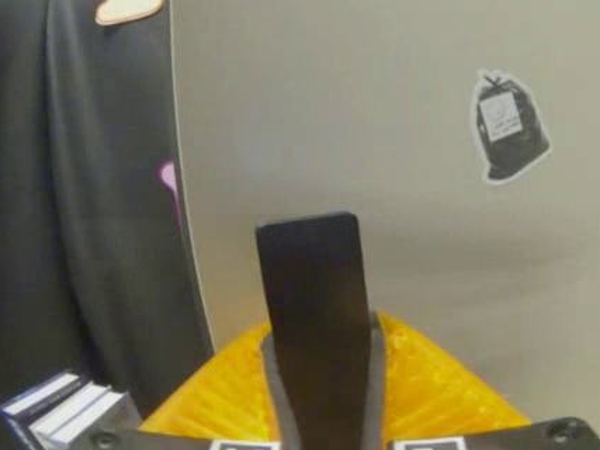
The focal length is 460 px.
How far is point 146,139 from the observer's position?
0.797 metres

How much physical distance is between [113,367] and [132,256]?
0.302 metres

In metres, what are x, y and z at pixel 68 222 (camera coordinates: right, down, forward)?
(-0.465, 0.017, 0.850)

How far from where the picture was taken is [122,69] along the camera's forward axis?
0.785 meters

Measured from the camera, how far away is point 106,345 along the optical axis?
88.3 centimetres

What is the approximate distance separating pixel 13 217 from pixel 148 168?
0.951 feet

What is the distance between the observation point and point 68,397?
48.8cm

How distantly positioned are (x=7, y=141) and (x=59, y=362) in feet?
1.632

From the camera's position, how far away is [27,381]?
716 millimetres

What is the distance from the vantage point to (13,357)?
0.702 m

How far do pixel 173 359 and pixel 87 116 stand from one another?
56.4 centimetres

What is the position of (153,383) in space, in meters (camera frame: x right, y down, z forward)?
(-0.302, 0.389, 0.879)

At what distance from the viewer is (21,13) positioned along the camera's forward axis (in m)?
0.726

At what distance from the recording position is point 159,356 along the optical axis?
2.836 feet

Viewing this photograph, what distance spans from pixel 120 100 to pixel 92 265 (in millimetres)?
372

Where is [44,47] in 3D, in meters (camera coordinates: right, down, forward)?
(-0.558, -0.394, 0.803)

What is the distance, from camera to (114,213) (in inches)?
32.62
